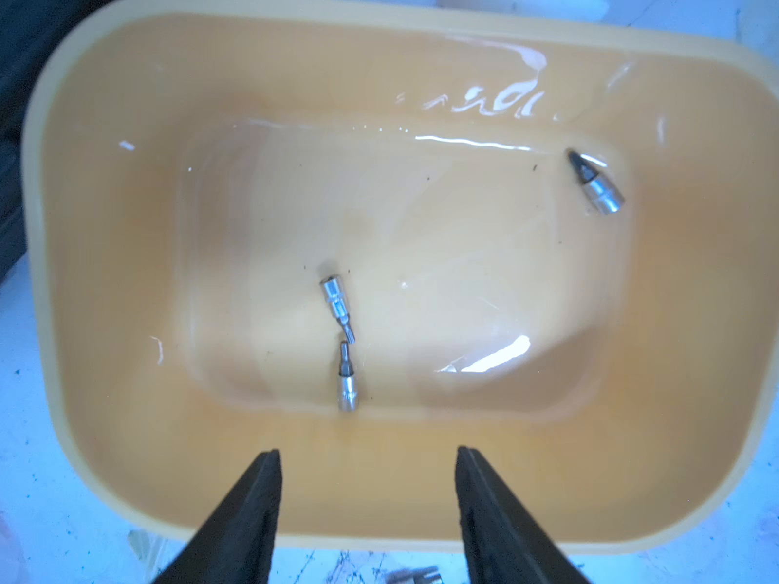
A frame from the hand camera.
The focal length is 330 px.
Question: Give the distance from the end effector fingertips to the storage box @ [34, 166]. Give it in cm.
Answer: 13 centimetres.

